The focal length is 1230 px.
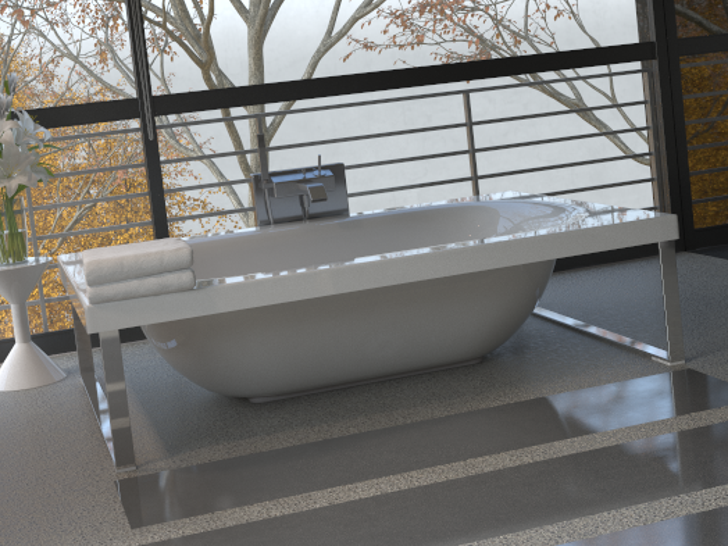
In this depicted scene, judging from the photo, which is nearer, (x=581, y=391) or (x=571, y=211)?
(x=581, y=391)

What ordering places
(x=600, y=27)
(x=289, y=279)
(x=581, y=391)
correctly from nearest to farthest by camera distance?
(x=289, y=279) → (x=581, y=391) → (x=600, y=27)

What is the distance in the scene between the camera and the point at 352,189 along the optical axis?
7.31m

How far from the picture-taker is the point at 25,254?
193 inches

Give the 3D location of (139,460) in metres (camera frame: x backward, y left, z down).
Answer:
(-3.77, 0.68, 0.56)

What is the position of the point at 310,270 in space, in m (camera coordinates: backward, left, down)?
(-3.78, 0.16, -0.01)

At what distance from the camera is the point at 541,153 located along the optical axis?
7.86m

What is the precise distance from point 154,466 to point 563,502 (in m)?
1.27

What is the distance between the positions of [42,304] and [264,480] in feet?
17.7

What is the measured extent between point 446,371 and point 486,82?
12.0 feet

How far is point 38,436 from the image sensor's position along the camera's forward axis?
13.6 ft

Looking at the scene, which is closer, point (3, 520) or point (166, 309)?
point (3, 520)

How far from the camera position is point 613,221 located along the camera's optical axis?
162 inches

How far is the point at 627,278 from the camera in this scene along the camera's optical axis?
19.0ft

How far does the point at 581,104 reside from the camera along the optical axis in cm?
2118

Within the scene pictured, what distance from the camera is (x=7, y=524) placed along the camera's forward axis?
3.33m

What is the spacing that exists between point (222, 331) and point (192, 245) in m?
0.91

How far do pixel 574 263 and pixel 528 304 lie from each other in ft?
6.06

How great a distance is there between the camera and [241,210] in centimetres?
849

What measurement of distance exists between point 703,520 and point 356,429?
127cm

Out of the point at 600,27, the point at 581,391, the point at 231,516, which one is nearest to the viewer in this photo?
the point at 231,516

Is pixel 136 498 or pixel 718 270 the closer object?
pixel 136 498

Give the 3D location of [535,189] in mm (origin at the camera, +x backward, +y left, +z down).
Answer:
(-7825, -1090, -531)
